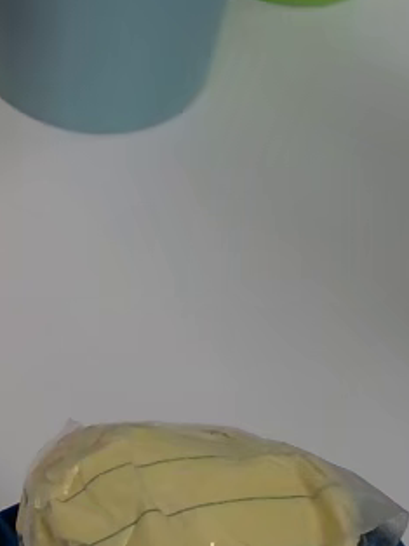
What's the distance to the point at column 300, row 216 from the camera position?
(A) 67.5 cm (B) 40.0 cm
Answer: B
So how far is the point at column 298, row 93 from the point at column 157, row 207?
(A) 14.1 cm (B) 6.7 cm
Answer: A
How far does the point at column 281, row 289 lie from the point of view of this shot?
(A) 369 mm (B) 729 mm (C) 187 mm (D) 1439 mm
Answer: A
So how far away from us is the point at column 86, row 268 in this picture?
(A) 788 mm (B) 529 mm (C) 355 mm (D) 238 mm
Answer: C
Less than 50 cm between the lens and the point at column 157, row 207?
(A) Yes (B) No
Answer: A
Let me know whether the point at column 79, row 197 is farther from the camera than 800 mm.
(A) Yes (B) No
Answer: B
